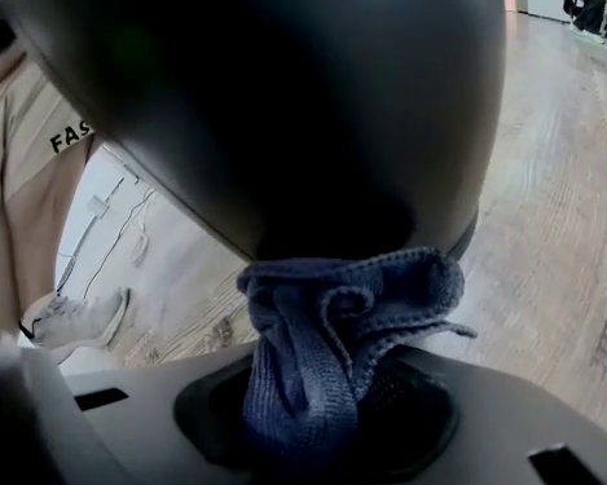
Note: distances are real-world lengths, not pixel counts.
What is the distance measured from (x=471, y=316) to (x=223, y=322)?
19.8 cm

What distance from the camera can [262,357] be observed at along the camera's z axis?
0.245 ft

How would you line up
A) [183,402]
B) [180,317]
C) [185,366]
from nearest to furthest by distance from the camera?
[183,402] < [185,366] < [180,317]

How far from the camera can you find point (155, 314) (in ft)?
0.759

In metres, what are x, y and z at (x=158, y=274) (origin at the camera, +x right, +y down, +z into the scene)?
(-0.239, 0.053, 0.285)

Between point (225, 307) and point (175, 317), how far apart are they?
0.290 feet

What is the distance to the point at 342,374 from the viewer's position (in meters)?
0.063

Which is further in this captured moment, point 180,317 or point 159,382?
point 180,317

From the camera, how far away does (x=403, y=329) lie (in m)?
0.067

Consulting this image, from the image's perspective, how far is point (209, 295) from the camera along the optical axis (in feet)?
0.659

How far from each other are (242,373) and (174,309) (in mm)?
202

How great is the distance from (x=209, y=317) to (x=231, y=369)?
134 mm

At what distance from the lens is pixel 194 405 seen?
0.046m

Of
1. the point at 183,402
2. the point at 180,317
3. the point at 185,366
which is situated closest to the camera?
the point at 183,402

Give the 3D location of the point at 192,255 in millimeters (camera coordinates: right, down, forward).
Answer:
(-159, 19, 262)

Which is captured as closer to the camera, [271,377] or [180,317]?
[271,377]

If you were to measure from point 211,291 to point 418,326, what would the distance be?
20.1 cm

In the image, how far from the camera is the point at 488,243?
0.345ft

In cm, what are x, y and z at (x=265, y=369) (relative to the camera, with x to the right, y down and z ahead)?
(-1.6, 5.1, 7.0)

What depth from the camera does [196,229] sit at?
0.979ft

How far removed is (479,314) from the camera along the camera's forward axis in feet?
0.290

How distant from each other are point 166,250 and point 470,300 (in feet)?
1.357

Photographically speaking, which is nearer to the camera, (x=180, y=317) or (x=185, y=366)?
(x=185, y=366)
